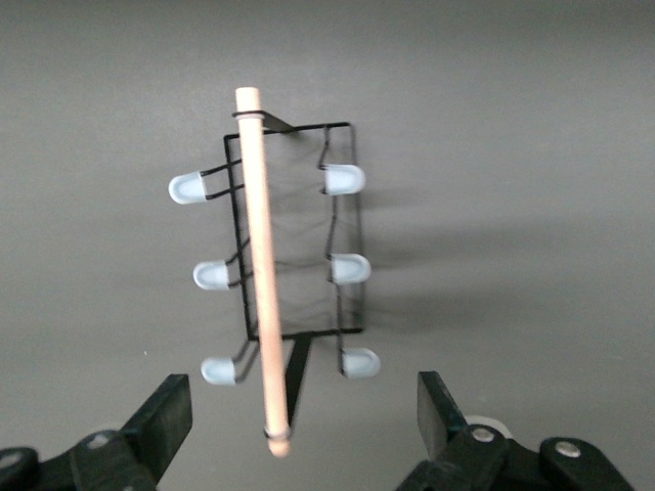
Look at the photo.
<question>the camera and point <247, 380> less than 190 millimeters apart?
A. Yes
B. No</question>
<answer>B. No</answer>
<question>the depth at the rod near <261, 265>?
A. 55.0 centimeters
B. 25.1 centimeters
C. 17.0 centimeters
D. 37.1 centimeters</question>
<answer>B. 25.1 centimeters</answer>
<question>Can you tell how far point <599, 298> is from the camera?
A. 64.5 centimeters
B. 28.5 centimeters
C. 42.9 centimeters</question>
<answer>C. 42.9 centimeters</answer>
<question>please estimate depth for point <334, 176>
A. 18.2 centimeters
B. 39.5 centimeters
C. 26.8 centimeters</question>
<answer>C. 26.8 centimeters</answer>
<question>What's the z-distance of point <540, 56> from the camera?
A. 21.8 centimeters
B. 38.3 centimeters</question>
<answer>B. 38.3 centimeters</answer>
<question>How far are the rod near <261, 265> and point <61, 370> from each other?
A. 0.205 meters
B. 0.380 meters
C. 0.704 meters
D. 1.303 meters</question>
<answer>B. 0.380 meters</answer>
